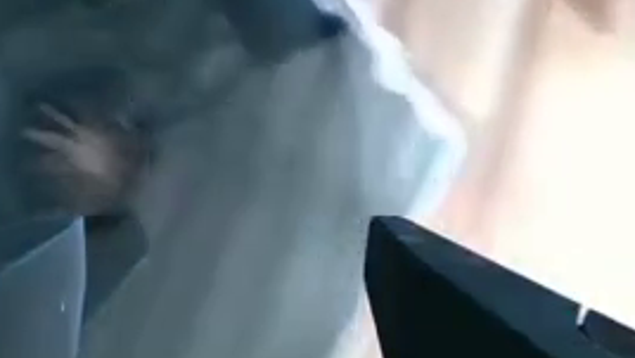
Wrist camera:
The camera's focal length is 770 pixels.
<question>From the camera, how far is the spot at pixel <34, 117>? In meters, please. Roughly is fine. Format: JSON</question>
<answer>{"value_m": 0.12}</answer>
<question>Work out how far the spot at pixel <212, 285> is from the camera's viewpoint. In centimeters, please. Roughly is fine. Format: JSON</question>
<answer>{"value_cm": 15}</answer>
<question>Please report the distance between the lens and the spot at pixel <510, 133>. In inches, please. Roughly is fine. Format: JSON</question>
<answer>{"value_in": 8}</answer>
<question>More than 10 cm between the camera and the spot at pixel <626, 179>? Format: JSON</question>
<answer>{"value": true}</answer>
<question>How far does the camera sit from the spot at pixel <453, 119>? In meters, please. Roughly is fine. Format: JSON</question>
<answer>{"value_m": 0.20}</answer>
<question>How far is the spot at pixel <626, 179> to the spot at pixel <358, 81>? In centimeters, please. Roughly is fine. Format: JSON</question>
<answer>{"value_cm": 11}</answer>
